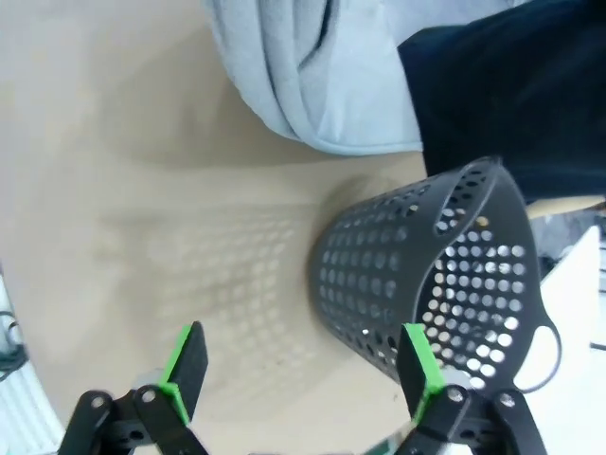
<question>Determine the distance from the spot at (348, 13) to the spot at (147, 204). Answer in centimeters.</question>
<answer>Approx. 40.0 cm.</answer>
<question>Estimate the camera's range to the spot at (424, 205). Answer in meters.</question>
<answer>Approx. 0.254 m.</answer>
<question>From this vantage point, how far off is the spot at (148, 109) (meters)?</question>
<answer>Approx. 0.323 m.</answer>
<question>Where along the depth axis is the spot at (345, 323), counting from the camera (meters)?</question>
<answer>Approx. 0.342 m.</answer>
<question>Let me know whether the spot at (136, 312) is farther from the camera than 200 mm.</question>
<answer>Yes.</answer>
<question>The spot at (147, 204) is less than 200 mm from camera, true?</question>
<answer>No.</answer>
